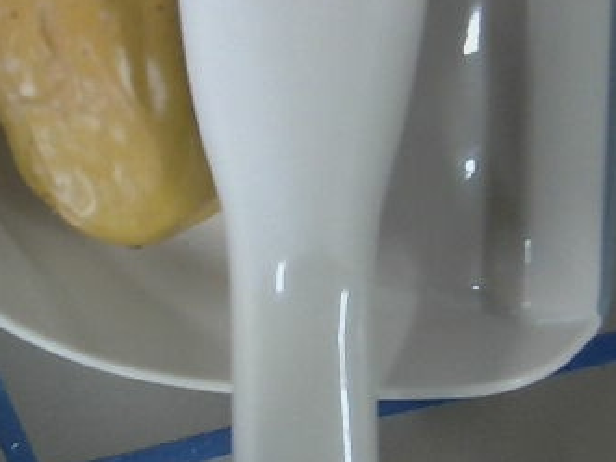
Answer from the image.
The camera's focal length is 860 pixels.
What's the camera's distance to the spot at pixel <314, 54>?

~131mm

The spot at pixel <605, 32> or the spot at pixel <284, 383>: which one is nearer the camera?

the spot at pixel <284, 383>

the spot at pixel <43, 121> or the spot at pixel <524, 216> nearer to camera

the spot at pixel <43, 121>

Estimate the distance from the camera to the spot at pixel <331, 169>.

~134mm

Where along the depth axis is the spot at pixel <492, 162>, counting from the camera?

~241mm

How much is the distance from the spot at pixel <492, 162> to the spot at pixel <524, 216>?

~19mm

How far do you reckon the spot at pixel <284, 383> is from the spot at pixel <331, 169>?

~34mm

